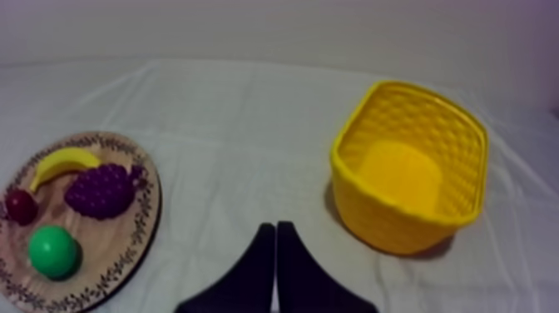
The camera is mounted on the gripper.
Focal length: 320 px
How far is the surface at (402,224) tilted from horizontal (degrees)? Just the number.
87
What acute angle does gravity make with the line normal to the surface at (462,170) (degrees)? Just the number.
75
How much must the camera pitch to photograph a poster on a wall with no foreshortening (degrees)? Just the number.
49
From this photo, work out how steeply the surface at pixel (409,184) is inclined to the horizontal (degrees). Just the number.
1
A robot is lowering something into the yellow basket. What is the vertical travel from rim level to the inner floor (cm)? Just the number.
10.2
